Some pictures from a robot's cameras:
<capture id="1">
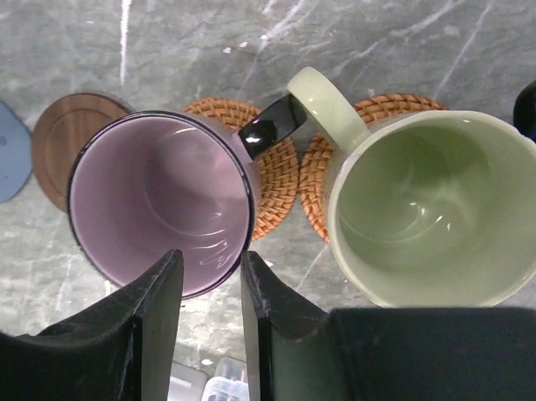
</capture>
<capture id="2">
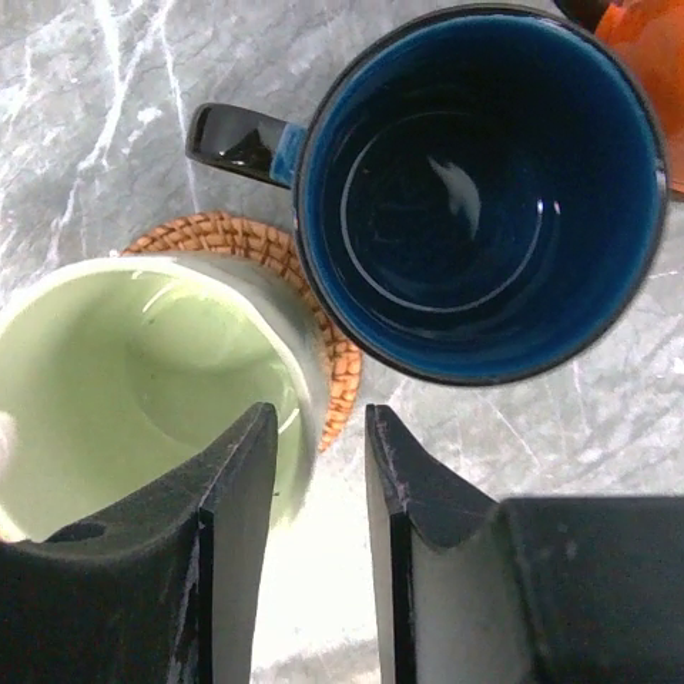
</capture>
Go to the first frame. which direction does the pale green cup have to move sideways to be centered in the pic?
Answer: left
